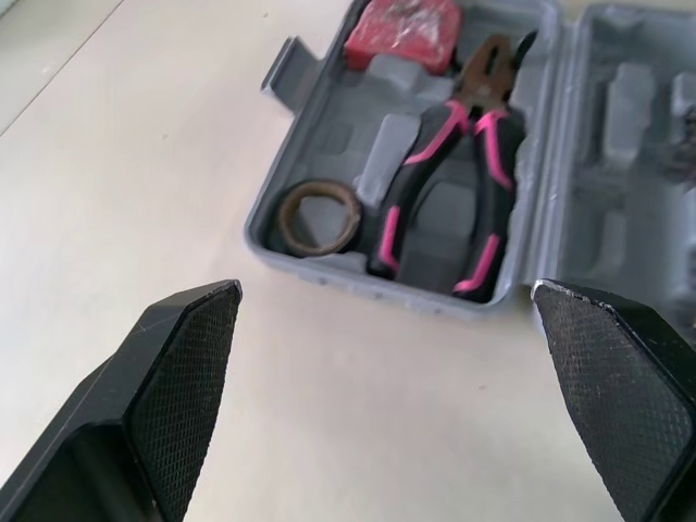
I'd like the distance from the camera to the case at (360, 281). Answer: Around 17.7 cm.
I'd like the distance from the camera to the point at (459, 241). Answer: Around 20.0 cm.
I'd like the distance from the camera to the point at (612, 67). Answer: Around 23.2 cm.
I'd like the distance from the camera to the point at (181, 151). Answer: Around 24.4 cm.
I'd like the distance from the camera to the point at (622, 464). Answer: Around 6.6 cm.
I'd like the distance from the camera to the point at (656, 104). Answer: Around 22.1 cm.
